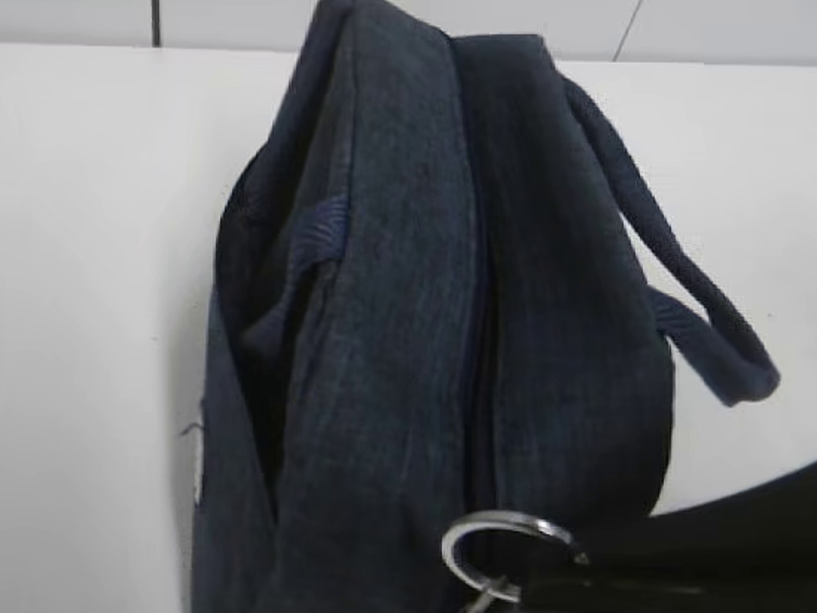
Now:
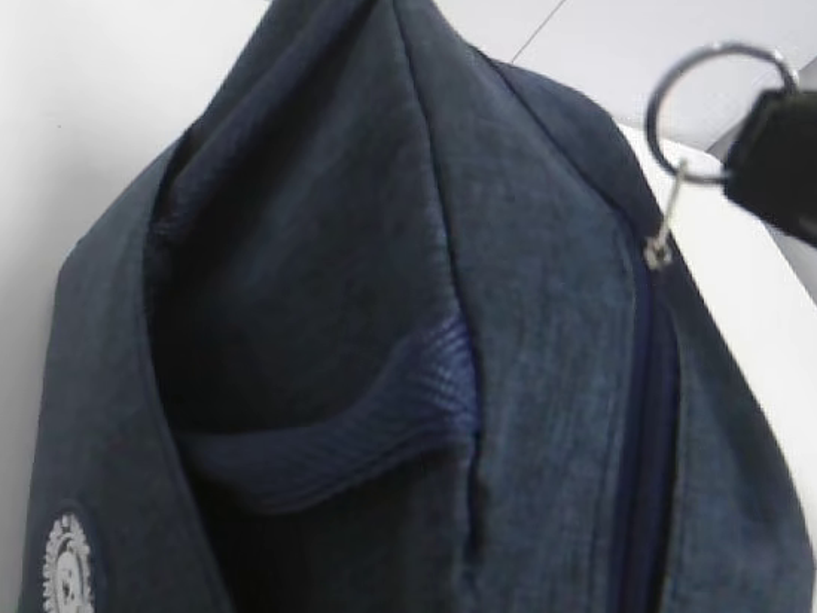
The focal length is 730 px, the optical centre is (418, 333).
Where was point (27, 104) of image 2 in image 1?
[187, 173]
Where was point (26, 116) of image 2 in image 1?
[186, 182]
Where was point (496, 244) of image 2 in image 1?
[383, 147]
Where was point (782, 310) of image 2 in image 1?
out of view
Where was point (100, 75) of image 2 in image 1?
[238, 139]
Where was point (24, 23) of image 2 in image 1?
[180, 116]
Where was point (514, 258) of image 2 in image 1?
[397, 153]
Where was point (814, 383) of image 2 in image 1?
out of view
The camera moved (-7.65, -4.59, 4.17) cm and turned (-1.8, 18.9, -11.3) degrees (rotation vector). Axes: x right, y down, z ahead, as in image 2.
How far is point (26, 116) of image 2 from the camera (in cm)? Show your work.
Same point in image 1: (186, 182)
Lens distortion: small
Without the rotation = (186, 182) rotated by (1.8, -18.9, 11.3) degrees = (-78, 51)
Disparity in x = -78 - 26 = -104 px
Pixels from centre = -78 - 418 = -496 px
Depth = (focal length × move right - pixels from centre × move ahead) / disparity = (730 × (-7.65) - (-496) × 4.17) / (-104) = (-5584.5 - (-2068.32)) / (-104) = -3516.18 / (-104) = 33.8 cm
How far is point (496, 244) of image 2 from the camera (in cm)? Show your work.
Same point in image 1: (383, 147)
Lens distortion: small
Without the rotation = (383, 147) rotated by (1.8, -18.9, 11.3) degrees = (173, 81)
Disparity in x = 173 - 496 = -323 px
Pixels from centre = 173 - 418 = -245 px
Depth = (focal length × move right - pixels from centre × move ahead) / disparity = (730 × (-7.65) - (-245) × 4.17) / (-323) = (-5584.5 - (-1021.65)) / (-323) = -4562.85 / (-323) = 14.1 cm
